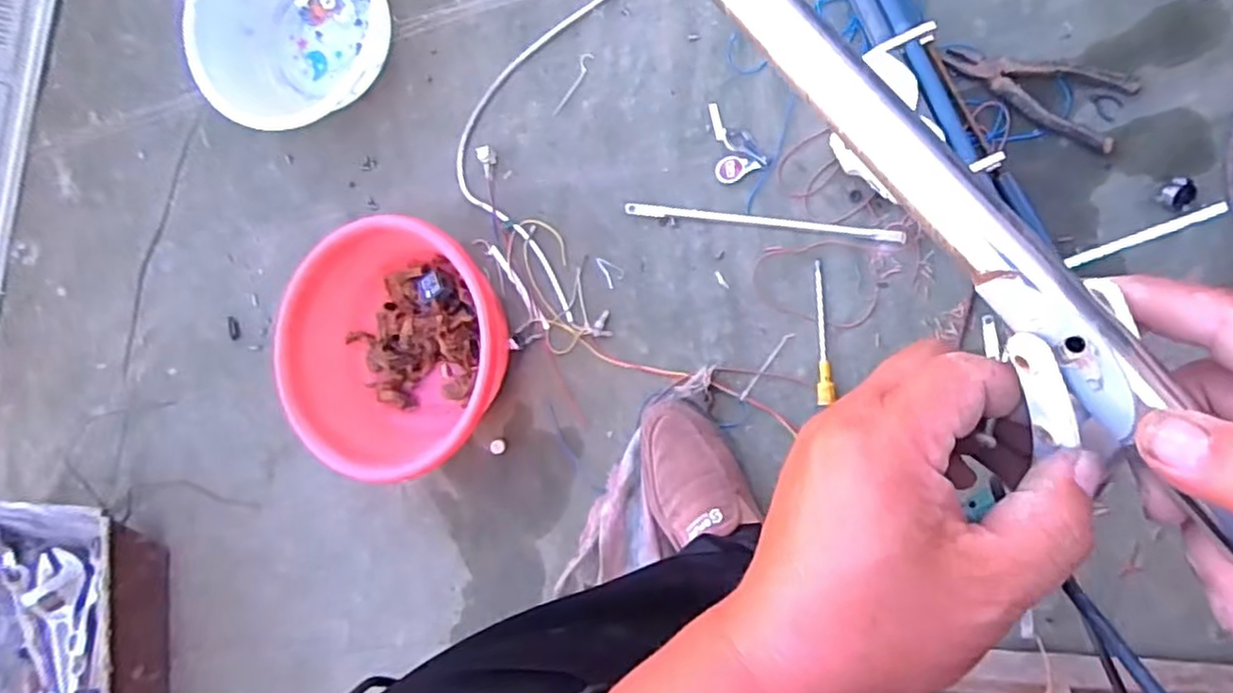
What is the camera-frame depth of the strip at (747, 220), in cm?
71.6
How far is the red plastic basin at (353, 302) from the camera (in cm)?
75.4
